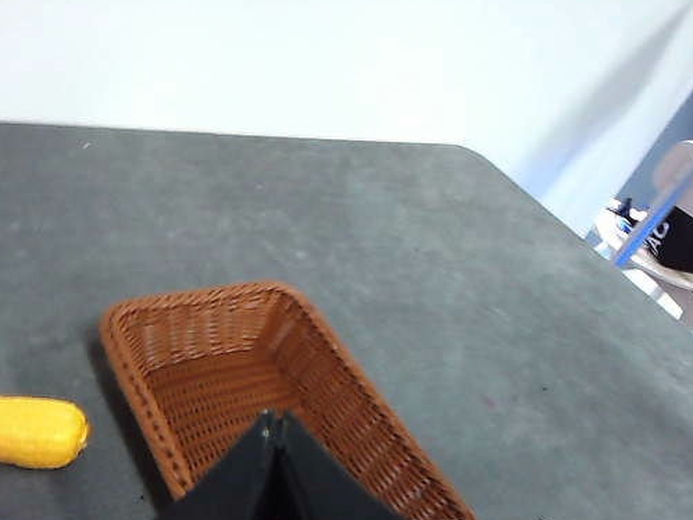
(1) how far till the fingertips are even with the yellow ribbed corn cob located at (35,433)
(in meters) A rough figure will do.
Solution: 0.25
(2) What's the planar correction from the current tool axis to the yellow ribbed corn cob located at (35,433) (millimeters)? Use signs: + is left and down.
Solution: 160, 156
